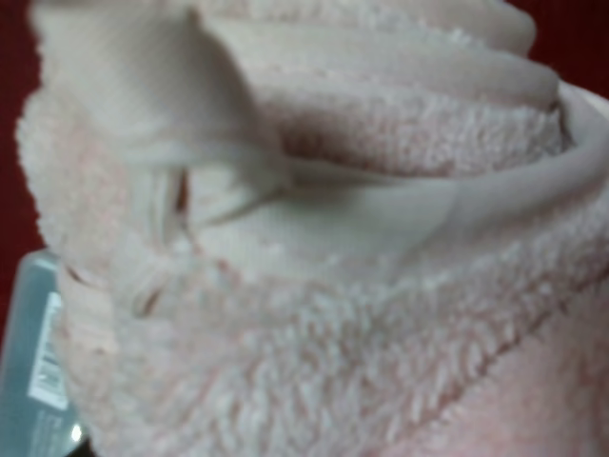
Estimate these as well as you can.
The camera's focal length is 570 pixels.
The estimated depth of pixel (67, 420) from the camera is 6.6 in.
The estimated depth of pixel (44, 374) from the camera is 6.6 in.
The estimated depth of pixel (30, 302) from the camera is 6.5 in.
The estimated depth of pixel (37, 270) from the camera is 6.5 in.
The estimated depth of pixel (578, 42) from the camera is 5.7 in.
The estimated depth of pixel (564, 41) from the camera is 5.7 in.
